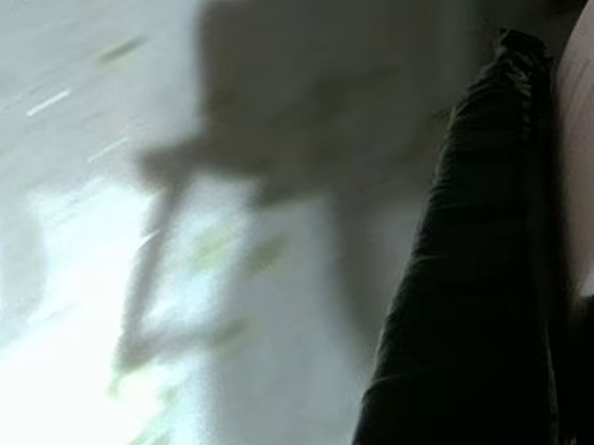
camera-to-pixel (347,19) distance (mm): 356
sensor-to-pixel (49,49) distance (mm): 352
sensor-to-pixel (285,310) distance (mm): 357
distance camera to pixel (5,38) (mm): 351
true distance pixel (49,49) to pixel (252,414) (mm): 147
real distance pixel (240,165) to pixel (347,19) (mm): 66
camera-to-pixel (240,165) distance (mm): 356
